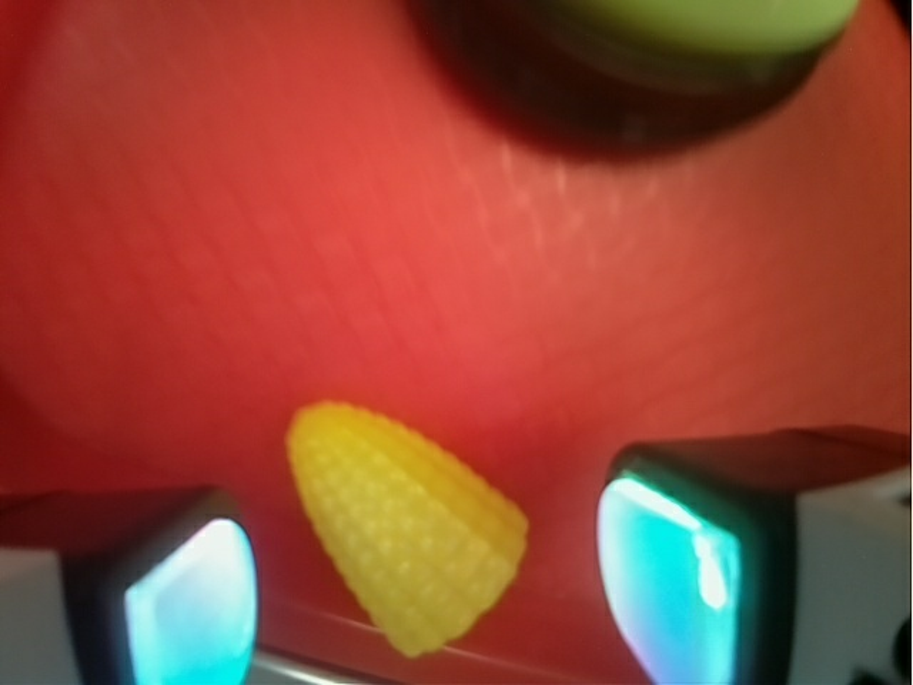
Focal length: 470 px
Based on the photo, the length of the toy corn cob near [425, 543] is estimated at 4 cm.
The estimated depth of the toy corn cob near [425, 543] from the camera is 7 cm.
